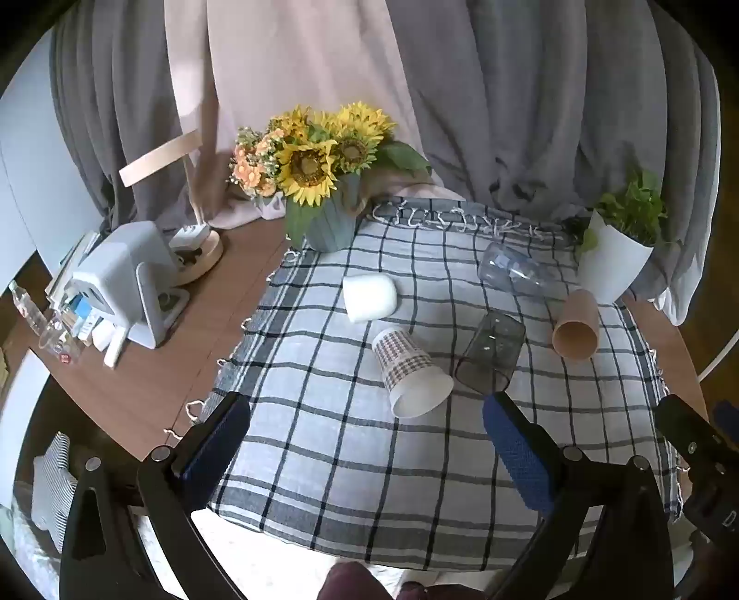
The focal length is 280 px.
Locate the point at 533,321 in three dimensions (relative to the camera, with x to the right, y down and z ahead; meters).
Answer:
(0.266, 0.012, 0.398)

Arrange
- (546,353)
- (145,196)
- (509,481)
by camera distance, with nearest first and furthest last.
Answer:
(509,481) < (546,353) < (145,196)

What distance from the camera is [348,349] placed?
38.4 centimetres

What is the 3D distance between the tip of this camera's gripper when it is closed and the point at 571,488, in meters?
0.098

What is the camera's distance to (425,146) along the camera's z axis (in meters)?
0.539

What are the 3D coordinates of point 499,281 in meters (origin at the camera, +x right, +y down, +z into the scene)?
(0.216, -0.053, 0.427)

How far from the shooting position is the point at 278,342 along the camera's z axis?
39.6 centimetres

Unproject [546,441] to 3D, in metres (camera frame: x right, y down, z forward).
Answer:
(0.056, 0.040, 0.069)

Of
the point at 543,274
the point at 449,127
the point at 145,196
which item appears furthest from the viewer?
the point at 145,196

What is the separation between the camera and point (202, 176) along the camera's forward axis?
0.564 metres

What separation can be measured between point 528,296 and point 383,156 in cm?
34.9

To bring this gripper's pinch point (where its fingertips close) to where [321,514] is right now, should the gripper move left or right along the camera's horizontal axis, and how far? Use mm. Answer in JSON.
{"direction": "left", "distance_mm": 47}

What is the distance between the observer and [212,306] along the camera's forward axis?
18.30 inches

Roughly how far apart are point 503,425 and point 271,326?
38.5cm

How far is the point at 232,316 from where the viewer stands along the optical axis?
446 mm

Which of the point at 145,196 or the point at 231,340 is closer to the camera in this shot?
the point at 231,340

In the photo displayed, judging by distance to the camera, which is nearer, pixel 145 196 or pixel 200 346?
pixel 200 346

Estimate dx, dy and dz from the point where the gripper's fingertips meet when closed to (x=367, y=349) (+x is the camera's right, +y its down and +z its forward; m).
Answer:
(0.001, 0.014, 0.252)

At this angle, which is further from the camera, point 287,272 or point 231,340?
point 287,272

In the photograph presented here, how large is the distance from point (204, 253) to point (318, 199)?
32.2 centimetres

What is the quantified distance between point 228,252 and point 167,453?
60.3cm

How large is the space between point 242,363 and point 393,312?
0.772ft

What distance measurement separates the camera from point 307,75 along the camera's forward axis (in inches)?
15.61

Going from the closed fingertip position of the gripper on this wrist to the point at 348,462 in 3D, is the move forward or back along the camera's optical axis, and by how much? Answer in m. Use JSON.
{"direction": "forward", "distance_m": 0.150}

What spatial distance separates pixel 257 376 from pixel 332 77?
0.545 metres

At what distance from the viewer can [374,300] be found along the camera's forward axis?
0.386m

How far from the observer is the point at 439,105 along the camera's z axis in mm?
415
